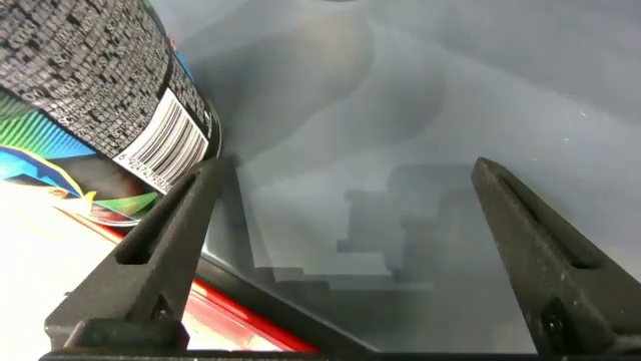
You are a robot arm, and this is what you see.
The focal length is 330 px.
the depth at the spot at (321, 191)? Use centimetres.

13.5 cm

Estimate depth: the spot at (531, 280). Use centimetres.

8.8 cm

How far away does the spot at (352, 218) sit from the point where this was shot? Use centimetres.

13.3 cm

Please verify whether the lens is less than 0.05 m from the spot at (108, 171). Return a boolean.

false

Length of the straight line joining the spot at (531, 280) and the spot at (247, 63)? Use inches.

5.4 in

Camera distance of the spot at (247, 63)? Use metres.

0.152 m

